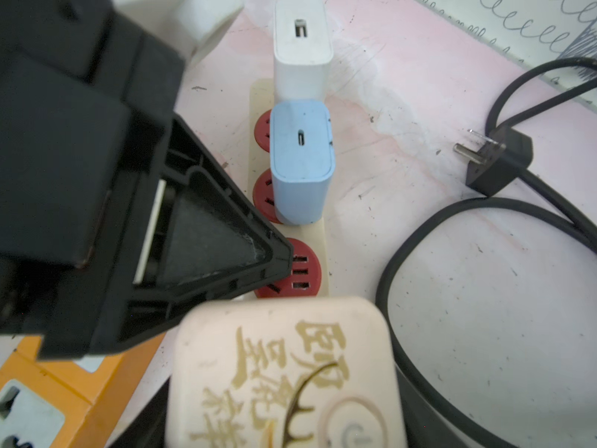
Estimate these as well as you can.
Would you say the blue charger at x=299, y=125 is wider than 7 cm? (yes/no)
No
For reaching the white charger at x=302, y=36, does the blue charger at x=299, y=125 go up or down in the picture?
Up
